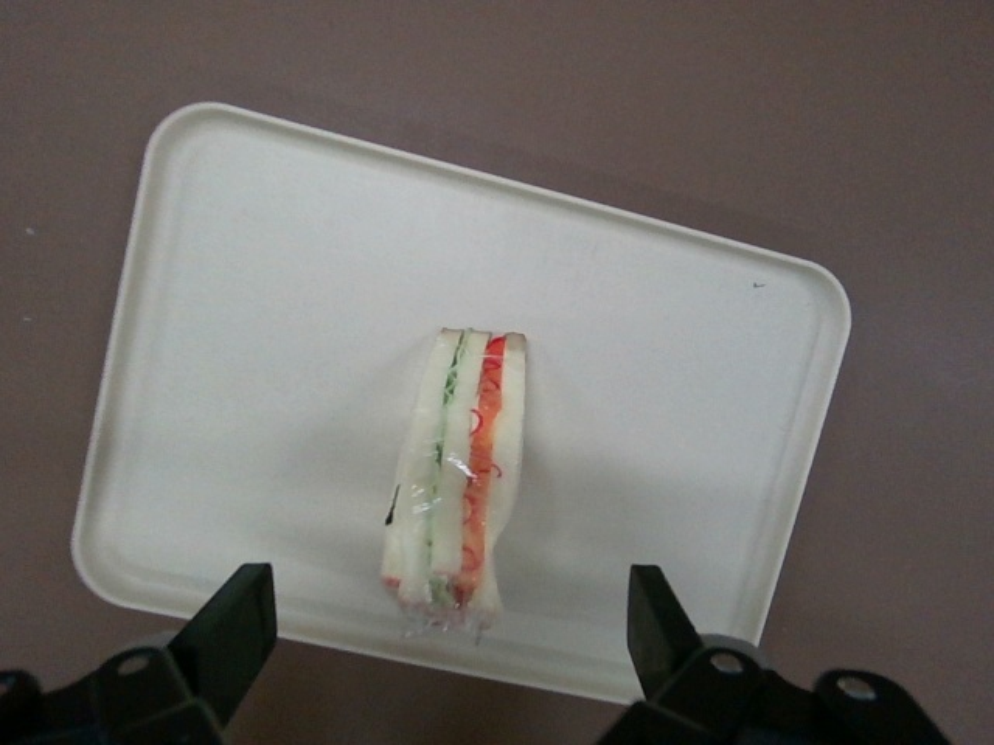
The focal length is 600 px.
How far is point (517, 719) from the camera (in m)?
0.348
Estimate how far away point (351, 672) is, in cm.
34.0
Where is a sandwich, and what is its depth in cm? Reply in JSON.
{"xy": [457, 474], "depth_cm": 25.5}
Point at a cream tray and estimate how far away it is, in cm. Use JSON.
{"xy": [247, 312], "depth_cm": 31.5}
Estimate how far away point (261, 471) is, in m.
0.324
